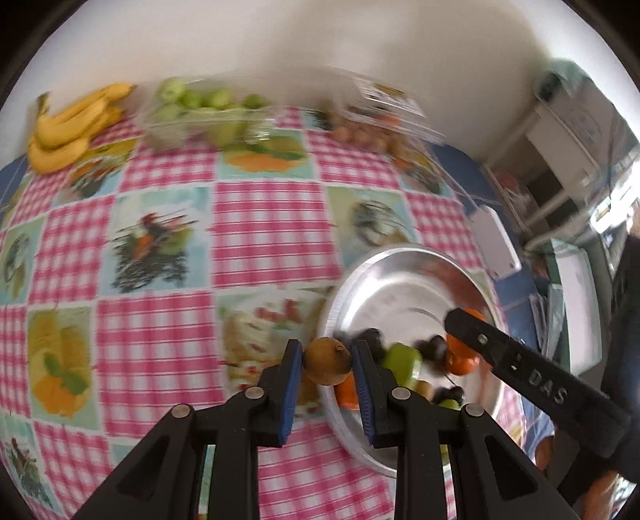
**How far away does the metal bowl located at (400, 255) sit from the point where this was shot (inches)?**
9.4

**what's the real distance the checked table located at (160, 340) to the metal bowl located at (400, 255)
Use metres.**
0.235

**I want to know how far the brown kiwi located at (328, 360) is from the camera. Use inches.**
4.7

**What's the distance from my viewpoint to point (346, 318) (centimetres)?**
21.9

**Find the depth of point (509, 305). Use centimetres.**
31.8

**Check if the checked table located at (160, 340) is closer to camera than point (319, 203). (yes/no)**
Yes.

